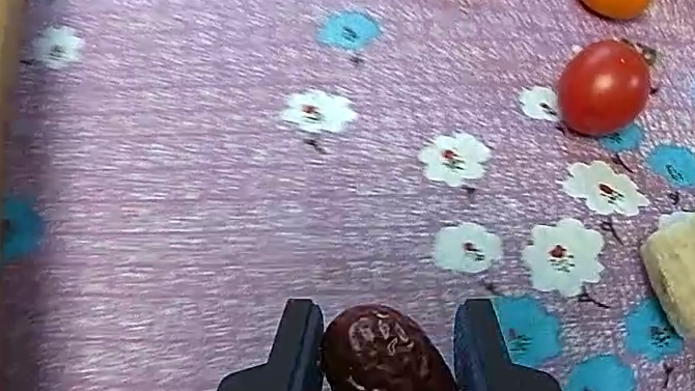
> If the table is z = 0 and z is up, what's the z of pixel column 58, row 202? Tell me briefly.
Measured up from the table, pixel column 58, row 202 is at 0.0cm.
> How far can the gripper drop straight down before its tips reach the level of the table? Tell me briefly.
The fingertips are 2.8cm off the table.
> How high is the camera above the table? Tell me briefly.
The camera is 15.3cm above the table.
